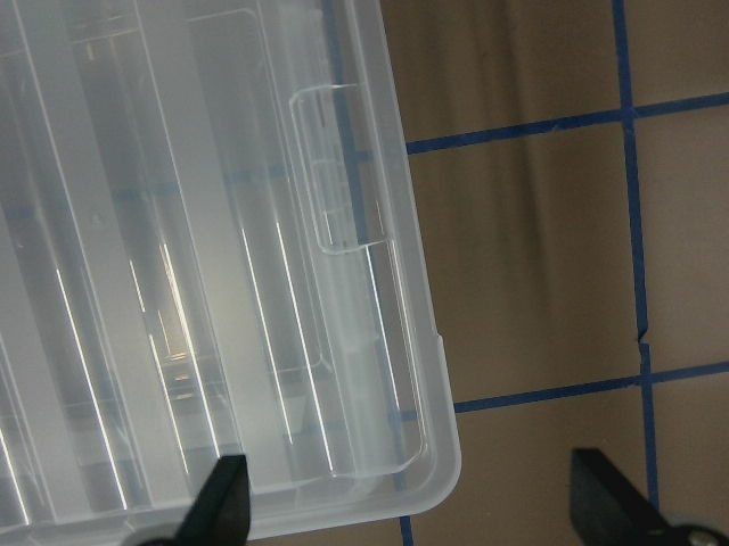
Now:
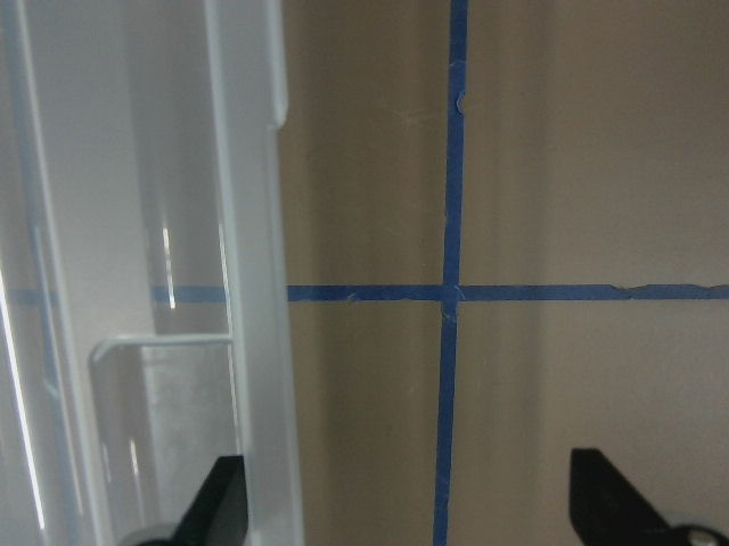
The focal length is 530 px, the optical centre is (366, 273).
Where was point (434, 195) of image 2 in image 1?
[607, 41]
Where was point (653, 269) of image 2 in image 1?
out of view
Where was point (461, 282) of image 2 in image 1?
[635, 104]
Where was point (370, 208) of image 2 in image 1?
[562, 59]
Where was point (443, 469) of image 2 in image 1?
[637, 254]
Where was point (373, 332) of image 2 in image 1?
[573, 153]
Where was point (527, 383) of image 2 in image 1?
[693, 176]
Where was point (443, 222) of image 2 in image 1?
[616, 61]
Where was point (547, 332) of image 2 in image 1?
[702, 134]
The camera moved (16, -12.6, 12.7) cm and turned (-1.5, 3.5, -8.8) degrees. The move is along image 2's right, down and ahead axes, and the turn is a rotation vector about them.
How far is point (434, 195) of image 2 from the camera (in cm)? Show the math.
Match in image 1: (607, 41)
Lens distortion: small
Corrected for the turn = (607, 41) rotated by (1.5, -3.5, 8.8) degrees = (604, 68)
Parallax in x = 604 − 434 = 170 px
Pixels from centre = 604 − 366 = 238 px
Depth = (focal length × move right − pixels from centre × move ahead) ÷ parallax = (530 × 16 − 238 × 12.7) ÷ 170 = (8480 − 3022.6) ÷ 170 = 5457.4 ÷ 170 = 32.1 cm
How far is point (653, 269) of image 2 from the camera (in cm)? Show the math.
Match in image 1: out of view, so can't triangulate
Depth ≈ 33.4 cm
